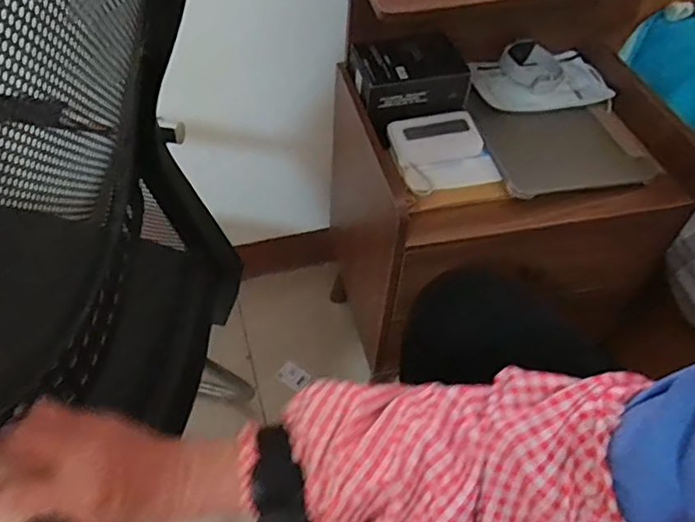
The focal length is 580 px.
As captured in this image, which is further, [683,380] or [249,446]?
[249,446]

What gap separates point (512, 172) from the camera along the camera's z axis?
739mm

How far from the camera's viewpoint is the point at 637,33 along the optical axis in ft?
2.87

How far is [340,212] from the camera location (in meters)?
0.97

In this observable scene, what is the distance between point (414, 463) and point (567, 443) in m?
0.09

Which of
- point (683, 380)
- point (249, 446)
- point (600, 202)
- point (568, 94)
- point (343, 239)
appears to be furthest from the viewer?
point (343, 239)

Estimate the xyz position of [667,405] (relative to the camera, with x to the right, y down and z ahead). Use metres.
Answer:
(0.144, 0.066, 0.288)

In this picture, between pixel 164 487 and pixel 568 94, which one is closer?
pixel 164 487

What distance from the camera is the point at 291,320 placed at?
115.3 centimetres

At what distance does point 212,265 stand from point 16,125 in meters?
0.27

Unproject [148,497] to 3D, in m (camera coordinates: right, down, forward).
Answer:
(-0.130, 0.154, 0.358)

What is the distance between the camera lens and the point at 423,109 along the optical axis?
2.525ft

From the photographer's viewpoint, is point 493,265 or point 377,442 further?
point 493,265

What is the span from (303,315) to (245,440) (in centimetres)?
77.4

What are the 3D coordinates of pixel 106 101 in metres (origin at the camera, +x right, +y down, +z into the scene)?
(-0.177, -0.117, 0.407)

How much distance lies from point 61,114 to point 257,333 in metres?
0.79

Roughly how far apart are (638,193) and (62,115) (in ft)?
2.09

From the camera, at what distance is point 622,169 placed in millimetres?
745

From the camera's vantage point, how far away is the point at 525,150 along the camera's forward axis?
29.46 inches

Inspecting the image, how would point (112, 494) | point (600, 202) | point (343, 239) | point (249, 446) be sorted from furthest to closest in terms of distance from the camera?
point (343, 239), point (600, 202), point (249, 446), point (112, 494)

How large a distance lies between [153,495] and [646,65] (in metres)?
0.84

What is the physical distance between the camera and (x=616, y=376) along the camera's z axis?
0.35 metres

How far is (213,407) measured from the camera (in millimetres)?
1027
